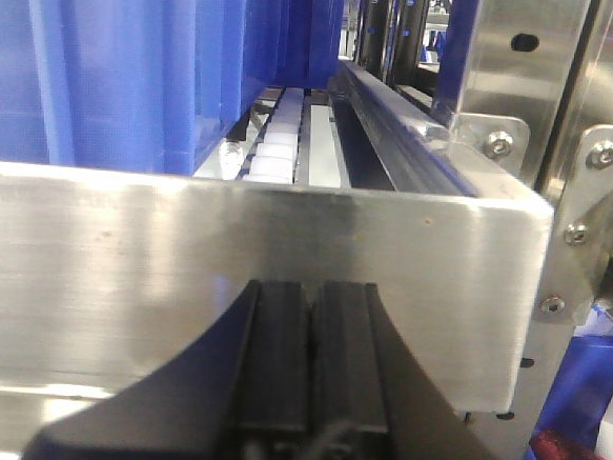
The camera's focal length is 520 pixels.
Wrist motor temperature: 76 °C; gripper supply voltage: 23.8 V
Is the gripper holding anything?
No, the dark gripper fingers at the bottom don't appear to be holding anything.
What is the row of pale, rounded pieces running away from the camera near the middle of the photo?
It looks like a row of white rollers, like those on a conveyor or flow rack.
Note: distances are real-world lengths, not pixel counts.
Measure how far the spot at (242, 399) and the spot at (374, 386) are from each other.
1.9 cm
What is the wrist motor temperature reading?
76 °C
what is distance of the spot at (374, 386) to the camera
7.8 cm
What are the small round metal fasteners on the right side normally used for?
Holding metal parts together
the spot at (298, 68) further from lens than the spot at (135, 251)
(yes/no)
Yes
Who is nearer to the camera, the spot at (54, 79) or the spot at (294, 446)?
The spot at (294, 446)
